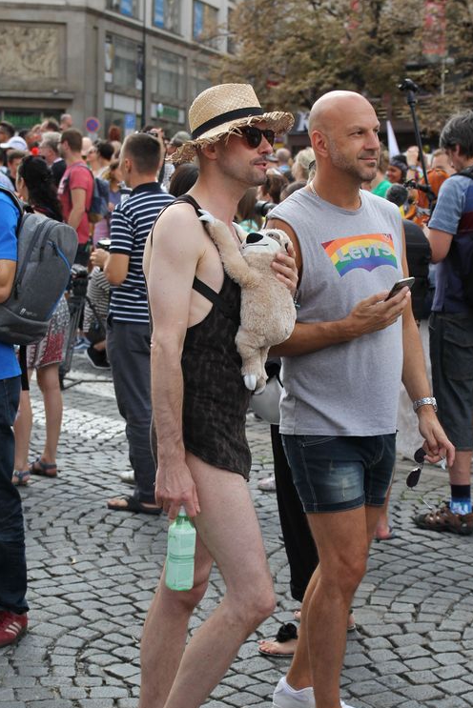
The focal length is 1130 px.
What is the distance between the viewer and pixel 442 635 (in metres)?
4.63

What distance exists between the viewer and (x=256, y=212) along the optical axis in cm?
709

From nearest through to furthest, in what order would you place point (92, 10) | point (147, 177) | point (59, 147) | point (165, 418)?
1. point (165, 418)
2. point (147, 177)
3. point (59, 147)
4. point (92, 10)

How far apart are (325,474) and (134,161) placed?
10.8ft

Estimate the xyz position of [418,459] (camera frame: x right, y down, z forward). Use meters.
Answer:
(0.60, 0.35, 3.71)

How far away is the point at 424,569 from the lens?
5.51 meters

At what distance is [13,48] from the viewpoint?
50.2 meters

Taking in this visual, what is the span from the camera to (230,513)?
305cm

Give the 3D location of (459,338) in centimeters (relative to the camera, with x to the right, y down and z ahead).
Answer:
(123, -8, 619)

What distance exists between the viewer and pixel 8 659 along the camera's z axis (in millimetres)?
4310

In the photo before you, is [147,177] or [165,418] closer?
[165,418]

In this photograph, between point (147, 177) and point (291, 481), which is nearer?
point (291, 481)

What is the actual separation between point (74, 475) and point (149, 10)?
5187 centimetres

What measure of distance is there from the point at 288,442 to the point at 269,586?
64 centimetres

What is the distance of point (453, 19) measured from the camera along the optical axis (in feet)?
100

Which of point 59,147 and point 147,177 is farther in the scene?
point 59,147

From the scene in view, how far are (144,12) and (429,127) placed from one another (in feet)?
81.7

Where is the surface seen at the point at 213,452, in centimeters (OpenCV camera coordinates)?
(-6, 27, 309)

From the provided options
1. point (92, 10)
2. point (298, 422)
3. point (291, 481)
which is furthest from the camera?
point (92, 10)

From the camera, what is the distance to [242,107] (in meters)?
3.13

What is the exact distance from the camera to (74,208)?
10.4 metres

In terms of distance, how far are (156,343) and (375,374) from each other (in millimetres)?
871

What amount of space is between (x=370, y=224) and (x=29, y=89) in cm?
4853
